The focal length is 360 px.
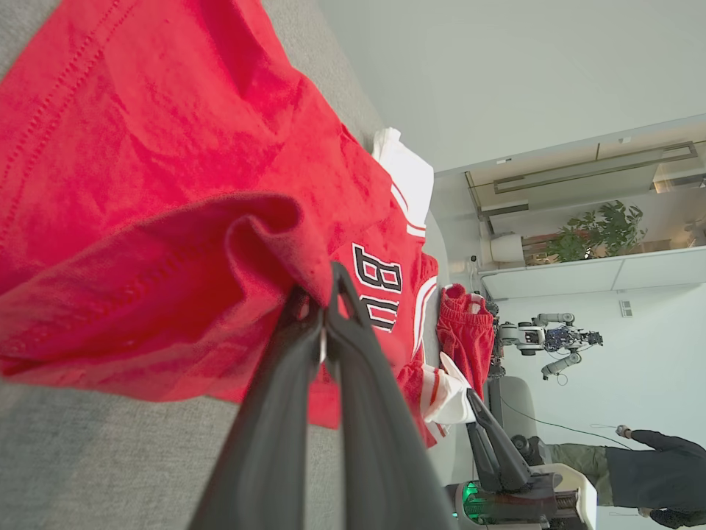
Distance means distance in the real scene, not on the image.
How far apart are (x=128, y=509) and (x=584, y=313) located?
12.268ft

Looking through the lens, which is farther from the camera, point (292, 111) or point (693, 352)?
point (693, 352)

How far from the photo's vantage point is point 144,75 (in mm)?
121

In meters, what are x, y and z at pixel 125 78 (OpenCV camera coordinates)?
(-0.080, -0.066, 0.114)

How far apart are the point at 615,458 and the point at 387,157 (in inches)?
112.49

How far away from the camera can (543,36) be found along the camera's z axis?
601 millimetres

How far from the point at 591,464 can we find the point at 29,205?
9.947 feet

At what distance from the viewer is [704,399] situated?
276.1cm

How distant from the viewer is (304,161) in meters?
0.206

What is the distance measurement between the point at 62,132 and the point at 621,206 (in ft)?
14.428

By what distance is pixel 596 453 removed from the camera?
7.811 feet

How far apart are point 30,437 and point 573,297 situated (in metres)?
3.802

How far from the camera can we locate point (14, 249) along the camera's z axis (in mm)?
85

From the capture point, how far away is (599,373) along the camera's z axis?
3042 mm

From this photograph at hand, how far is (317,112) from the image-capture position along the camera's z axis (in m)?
0.204

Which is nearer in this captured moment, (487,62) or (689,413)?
(487,62)

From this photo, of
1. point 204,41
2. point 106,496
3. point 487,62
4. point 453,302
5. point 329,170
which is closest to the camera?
point 106,496

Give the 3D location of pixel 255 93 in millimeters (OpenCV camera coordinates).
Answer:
(-49, -87, 174)

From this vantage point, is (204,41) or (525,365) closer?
(204,41)

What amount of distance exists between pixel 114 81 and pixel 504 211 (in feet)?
13.423

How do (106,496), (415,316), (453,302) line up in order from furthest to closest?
(453,302)
(415,316)
(106,496)

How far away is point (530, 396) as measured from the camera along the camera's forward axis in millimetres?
2894

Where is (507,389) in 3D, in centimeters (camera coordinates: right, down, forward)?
(117.8, 95.0, 290.1)
